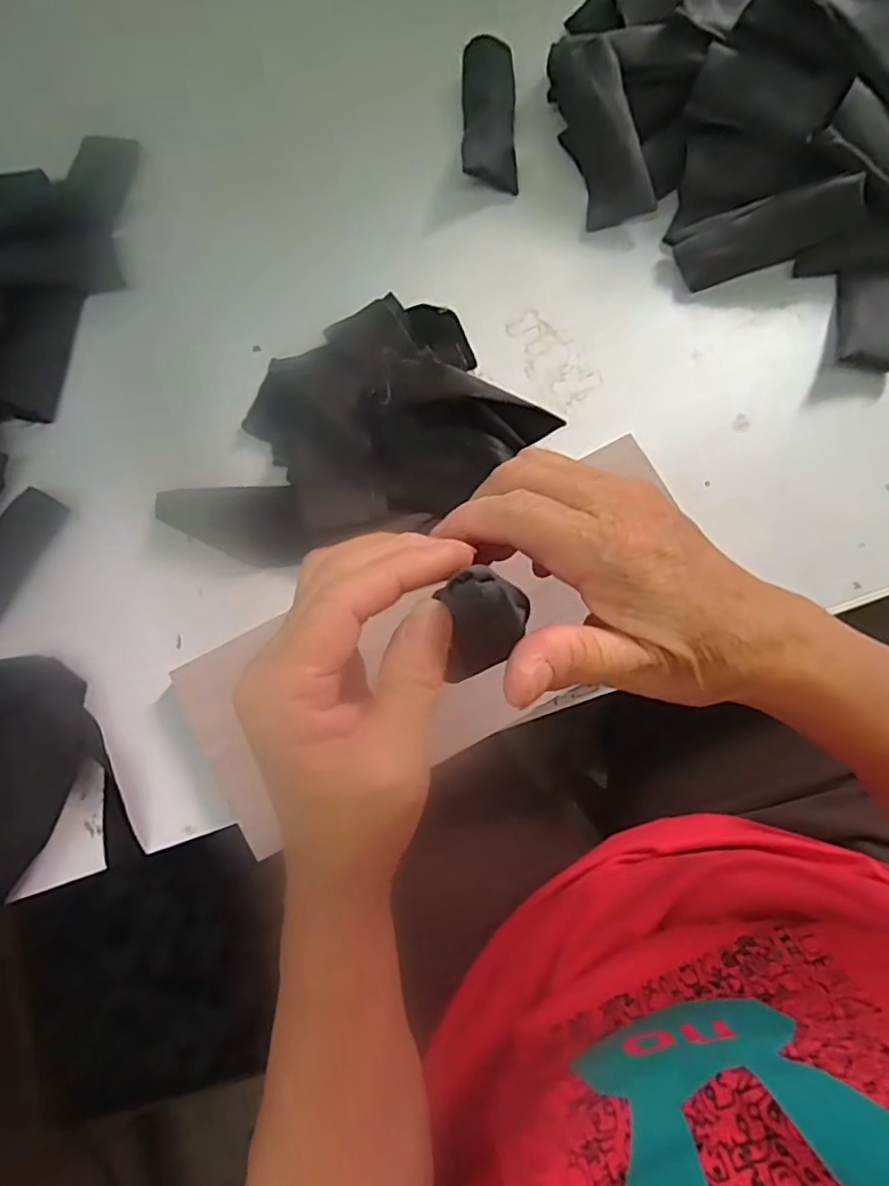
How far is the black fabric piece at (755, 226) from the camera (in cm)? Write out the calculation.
Edge pixels: (676, 264), (865, 199)
True span: about 12.6 cm
Span in the image = sqrt((865 - 676)^2 + (264 - 199)^2) = 200 px
Focal length: about 650 px
Depth = focal length * true span / span in the image = 650 * 12.6 / 200 = 41.0 cm
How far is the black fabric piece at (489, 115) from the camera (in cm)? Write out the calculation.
Edge pixels: (486, 34), (491, 188)
True span: about 10.6 cm
Span in the image = sqrt((491 - 486)^2 + (188 - 34)^2) = 154 px
Depth = focal length * true span / span in the image = 650 * 10.6 / 154 = 44.7 cm
